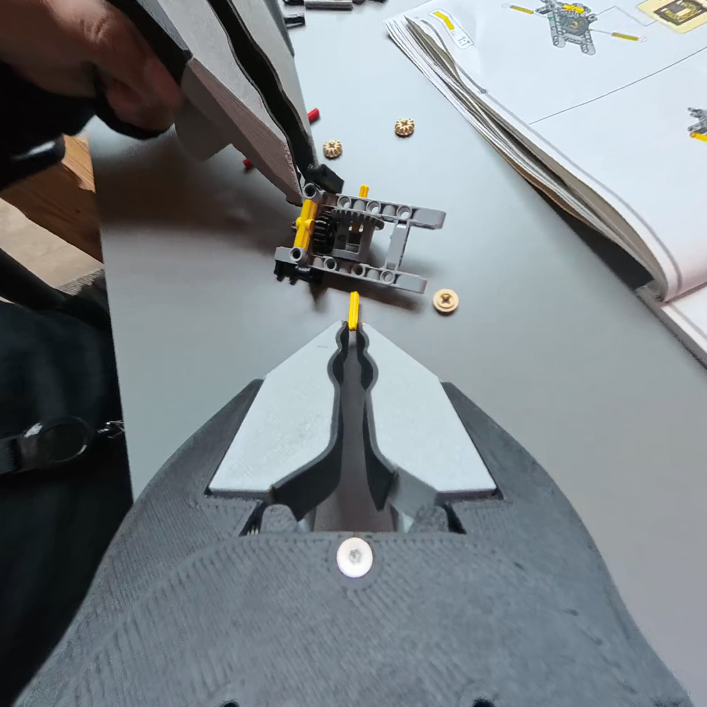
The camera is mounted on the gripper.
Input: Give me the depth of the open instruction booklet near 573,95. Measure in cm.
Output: 17.7
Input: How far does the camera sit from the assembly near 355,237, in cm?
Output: 15.9
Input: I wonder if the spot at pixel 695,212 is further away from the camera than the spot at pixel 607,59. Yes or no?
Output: No.
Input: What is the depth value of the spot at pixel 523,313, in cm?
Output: 15.2
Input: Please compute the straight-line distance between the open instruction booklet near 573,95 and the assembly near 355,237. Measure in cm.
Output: 16.0
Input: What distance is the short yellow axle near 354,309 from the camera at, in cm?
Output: 15.1
